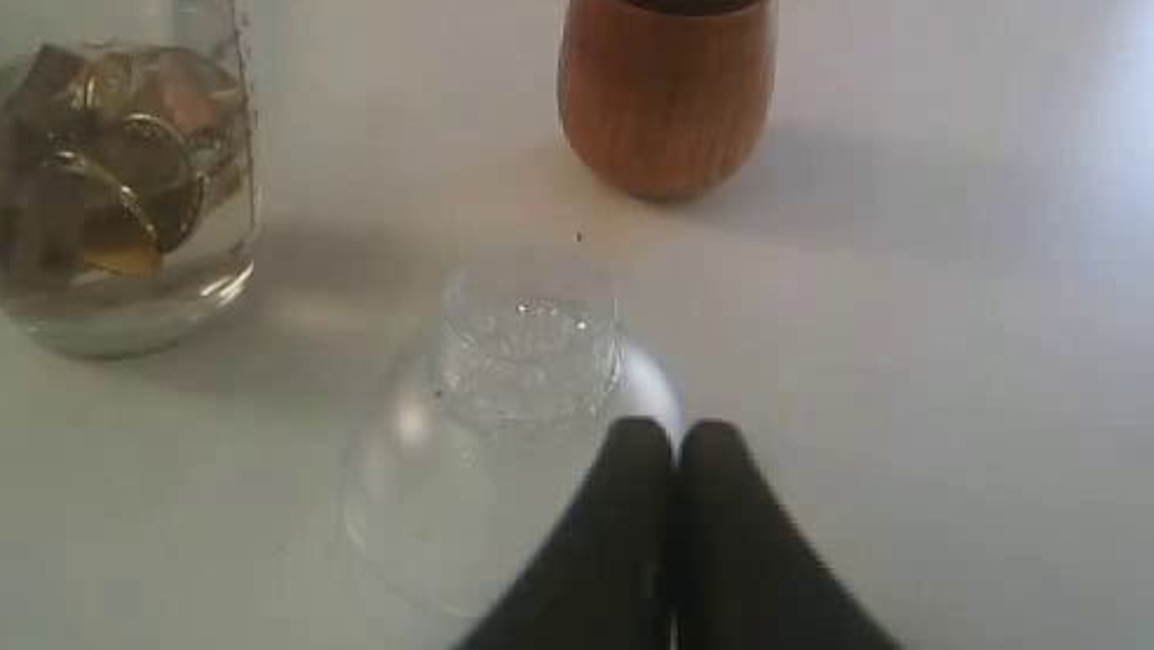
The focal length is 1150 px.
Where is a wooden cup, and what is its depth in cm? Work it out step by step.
Pixel: (669, 38)
Edge pixels: (561, 49), (772, 79)
Apparent span = sqrt((772 - 561)^2 + (79 - 49)^2) = 213 px
Actual span ≈ 7.4 cm
Distance from the camera = focal length * actual span / apparent span = 1150 * 7.4 / 213 = 40.0 cm
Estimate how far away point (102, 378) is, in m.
0.328
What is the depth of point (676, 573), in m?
0.096
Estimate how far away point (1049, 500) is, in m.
0.325
